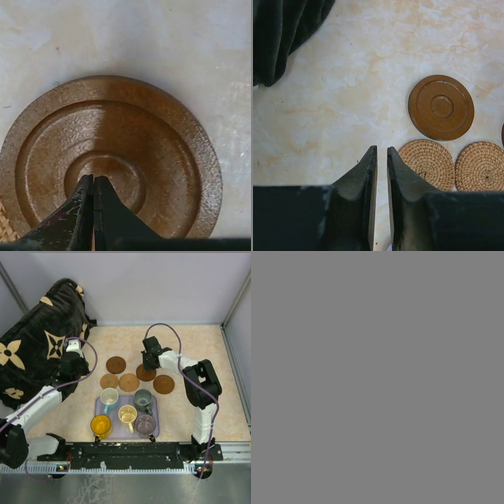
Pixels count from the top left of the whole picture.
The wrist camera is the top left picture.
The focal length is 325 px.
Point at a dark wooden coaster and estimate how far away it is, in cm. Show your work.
Pixel: (112, 139)
Edges: (0, 154), (217, 157)
Apparent size = sqrt((217 - 0)**2 + (157 - 154)**2) = 217 px
True size ~ 10.4 cm
Depth = focal length * true size / apparent size = 325 * 10.4 / 217 = 15.6 cm
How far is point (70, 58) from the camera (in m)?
0.15
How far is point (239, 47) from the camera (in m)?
0.14
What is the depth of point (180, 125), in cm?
14.3
